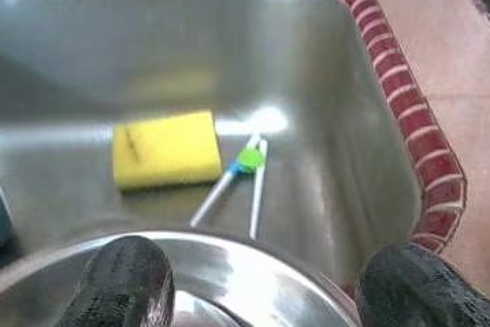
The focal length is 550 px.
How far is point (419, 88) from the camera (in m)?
0.307
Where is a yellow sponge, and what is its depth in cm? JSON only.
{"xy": [173, 149], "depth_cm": 48.6}
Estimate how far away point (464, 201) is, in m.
0.243
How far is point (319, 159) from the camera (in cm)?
48.0
